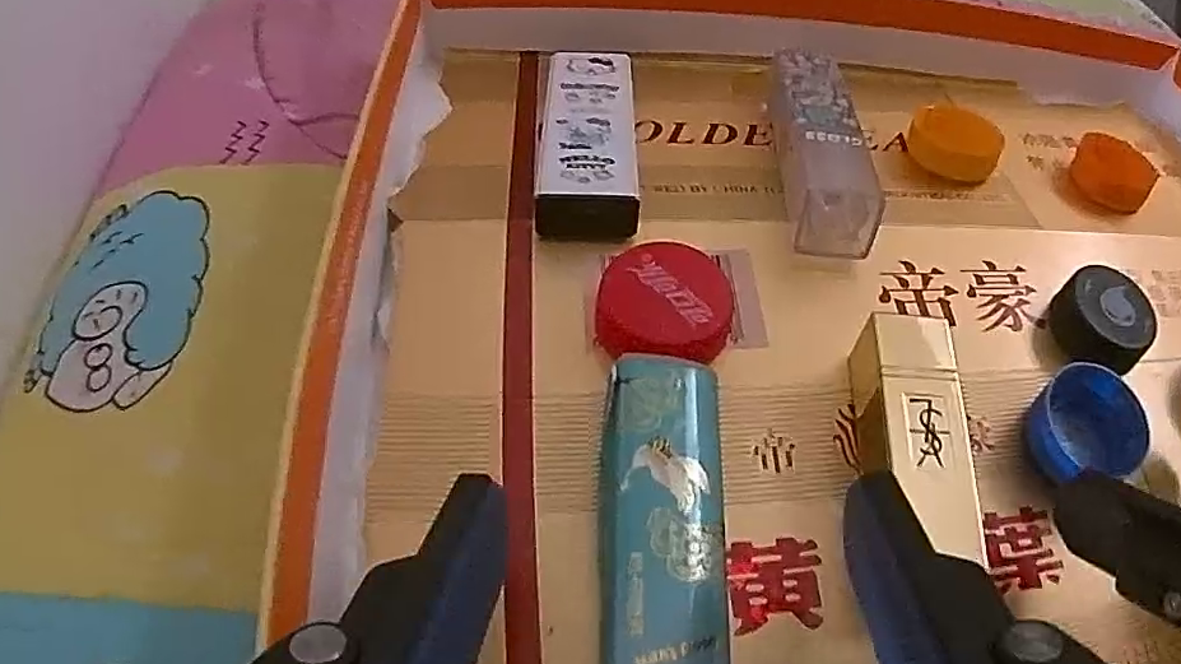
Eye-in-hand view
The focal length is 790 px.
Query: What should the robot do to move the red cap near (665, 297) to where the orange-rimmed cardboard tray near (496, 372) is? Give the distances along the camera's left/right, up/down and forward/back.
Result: left 1.4 in; down 0.6 in; back 0.1 in
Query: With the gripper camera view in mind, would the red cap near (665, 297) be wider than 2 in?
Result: no
